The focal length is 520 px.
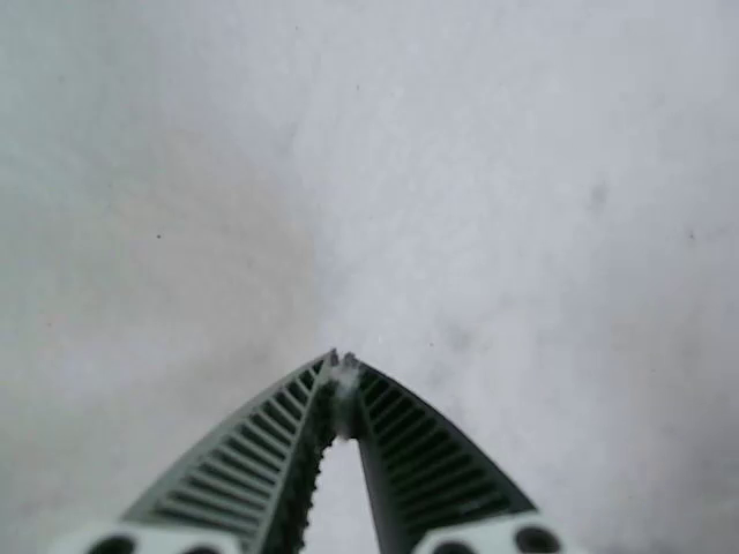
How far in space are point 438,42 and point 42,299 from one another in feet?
0.422

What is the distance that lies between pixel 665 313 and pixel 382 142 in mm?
94

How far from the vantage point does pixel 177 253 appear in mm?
142

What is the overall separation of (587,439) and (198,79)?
0.484 feet

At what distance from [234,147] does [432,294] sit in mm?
68

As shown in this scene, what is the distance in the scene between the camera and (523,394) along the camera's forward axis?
0.485 ft

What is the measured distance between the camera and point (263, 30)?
142 mm

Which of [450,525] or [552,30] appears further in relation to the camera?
[552,30]

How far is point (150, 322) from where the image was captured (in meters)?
0.142

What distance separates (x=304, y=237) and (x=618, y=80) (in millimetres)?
99

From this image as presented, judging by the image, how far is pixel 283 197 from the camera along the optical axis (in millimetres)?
144

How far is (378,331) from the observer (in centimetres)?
14.5

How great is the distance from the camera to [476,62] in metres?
0.146

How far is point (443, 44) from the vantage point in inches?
5.71

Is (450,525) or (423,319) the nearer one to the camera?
(450,525)

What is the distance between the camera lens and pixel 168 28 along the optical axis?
14.1 centimetres

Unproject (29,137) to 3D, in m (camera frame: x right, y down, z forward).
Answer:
(-0.091, -0.037, 0.140)

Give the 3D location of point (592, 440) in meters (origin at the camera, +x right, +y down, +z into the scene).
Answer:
(0.064, 0.046, 0.149)

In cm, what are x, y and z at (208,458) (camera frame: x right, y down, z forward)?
(-2.7, 3.1, 8.9)
